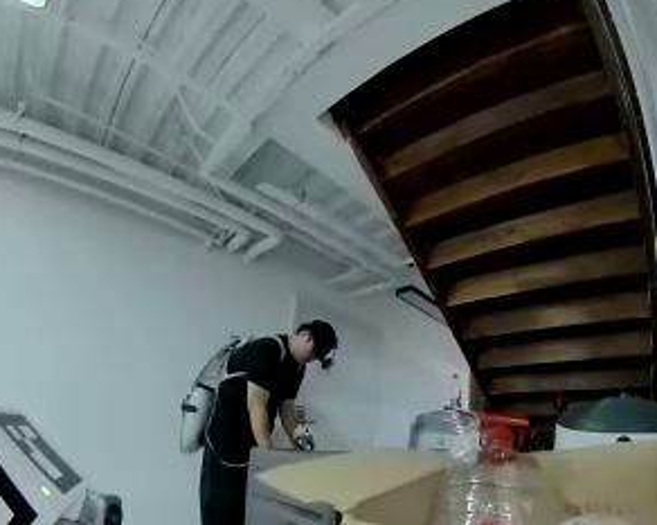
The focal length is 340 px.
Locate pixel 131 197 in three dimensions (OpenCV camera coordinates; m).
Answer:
(-1.271, -0.474, 2.292)

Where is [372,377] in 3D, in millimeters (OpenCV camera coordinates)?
(385, 1055, 3067)

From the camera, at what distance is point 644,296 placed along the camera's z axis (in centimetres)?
130.5

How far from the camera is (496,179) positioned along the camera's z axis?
5.096ft

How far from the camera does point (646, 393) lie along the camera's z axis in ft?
4.504

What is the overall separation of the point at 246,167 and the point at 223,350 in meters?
1.204

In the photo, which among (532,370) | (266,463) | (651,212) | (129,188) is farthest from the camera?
(129,188)

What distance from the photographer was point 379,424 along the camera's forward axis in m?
2.950

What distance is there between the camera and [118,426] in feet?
6.171

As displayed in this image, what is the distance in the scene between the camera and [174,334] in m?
2.270

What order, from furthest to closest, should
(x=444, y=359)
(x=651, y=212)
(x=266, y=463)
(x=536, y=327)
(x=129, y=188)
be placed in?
(x=444, y=359) > (x=129, y=188) > (x=536, y=327) > (x=651, y=212) > (x=266, y=463)

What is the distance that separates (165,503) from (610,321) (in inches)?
115.03

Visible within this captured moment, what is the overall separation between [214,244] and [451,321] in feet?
5.597

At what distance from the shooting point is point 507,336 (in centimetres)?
189.5

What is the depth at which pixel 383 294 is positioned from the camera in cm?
344.7

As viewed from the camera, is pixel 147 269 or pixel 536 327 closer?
pixel 536 327

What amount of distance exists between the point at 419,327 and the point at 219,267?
184.2 centimetres

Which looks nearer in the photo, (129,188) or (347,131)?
(347,131)

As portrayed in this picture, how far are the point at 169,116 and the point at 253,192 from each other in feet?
2.166

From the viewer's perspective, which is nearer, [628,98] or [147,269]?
[628,98]

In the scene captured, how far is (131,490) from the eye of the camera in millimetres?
1767

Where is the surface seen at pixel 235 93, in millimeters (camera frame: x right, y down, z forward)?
(-503, -893, 1892)

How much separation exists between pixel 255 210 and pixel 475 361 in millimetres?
1792
